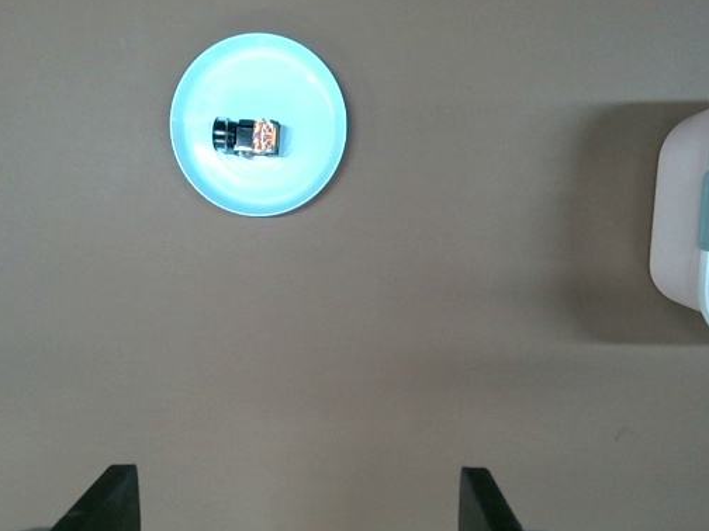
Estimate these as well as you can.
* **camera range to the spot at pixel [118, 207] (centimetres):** 59.8
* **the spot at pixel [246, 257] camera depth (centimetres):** 60.4
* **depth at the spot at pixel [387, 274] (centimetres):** 60.5
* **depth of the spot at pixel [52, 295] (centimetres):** 60.9
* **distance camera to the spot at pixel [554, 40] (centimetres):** 57.7
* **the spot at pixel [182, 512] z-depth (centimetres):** 63.8
